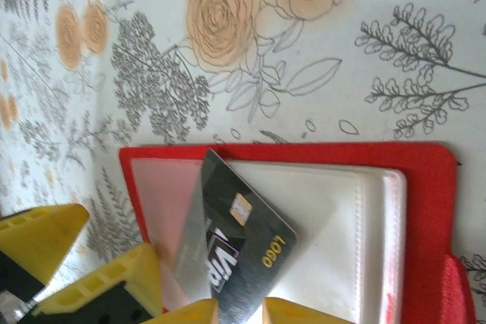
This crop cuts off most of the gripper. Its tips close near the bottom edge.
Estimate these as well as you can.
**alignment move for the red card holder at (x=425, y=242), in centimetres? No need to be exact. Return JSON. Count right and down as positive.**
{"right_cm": 5, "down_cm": -2}

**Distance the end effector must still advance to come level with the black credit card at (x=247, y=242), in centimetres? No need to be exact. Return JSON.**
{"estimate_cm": 4}

